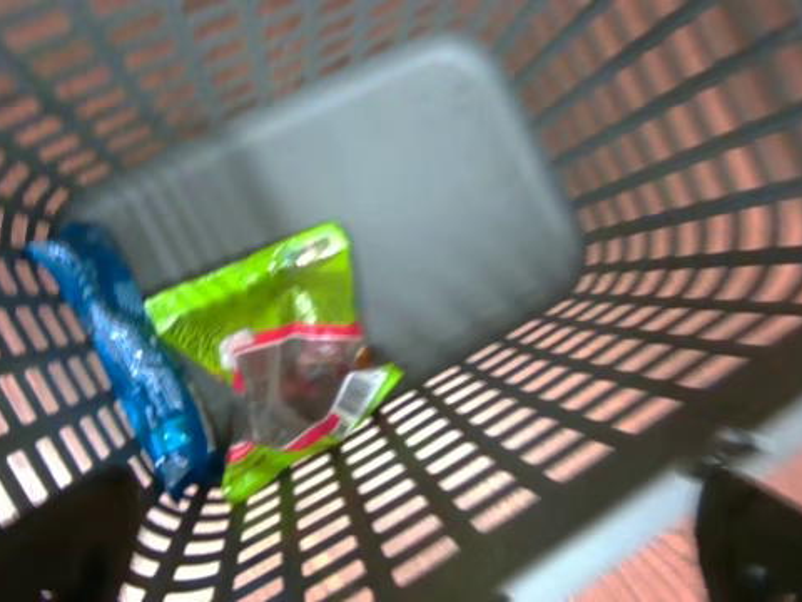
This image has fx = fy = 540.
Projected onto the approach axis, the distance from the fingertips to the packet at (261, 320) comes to 0.250 m.
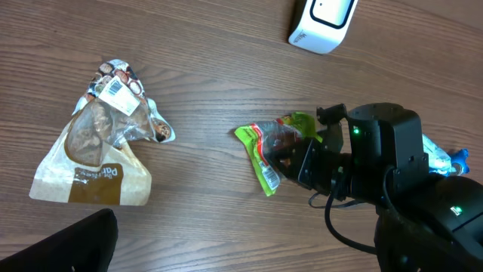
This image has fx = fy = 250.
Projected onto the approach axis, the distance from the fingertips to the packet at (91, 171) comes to 0.218 m.
